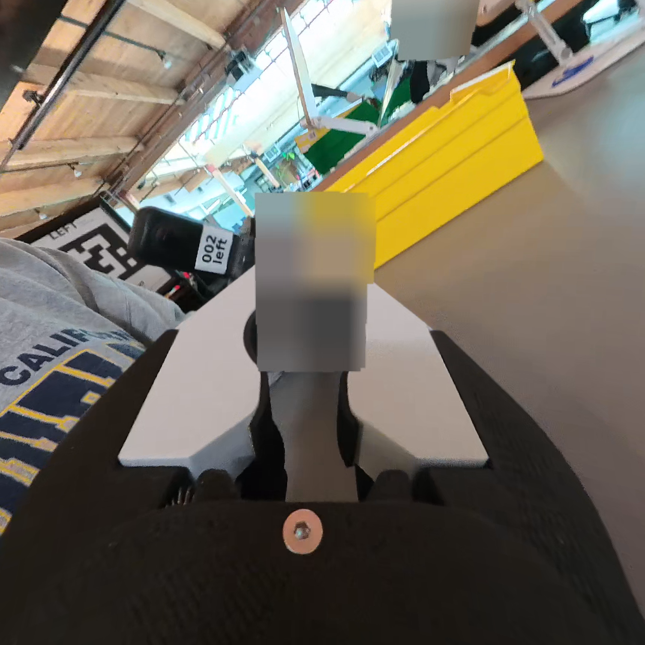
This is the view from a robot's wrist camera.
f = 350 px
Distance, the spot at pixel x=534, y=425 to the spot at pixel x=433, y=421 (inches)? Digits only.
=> 0.8
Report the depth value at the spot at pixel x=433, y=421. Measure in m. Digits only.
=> 0.074
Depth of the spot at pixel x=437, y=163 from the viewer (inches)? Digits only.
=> 14.0
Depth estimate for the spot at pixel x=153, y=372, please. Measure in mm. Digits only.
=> 82
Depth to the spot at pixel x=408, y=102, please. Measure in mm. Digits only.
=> 1129
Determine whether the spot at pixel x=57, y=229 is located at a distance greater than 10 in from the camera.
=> Yes.
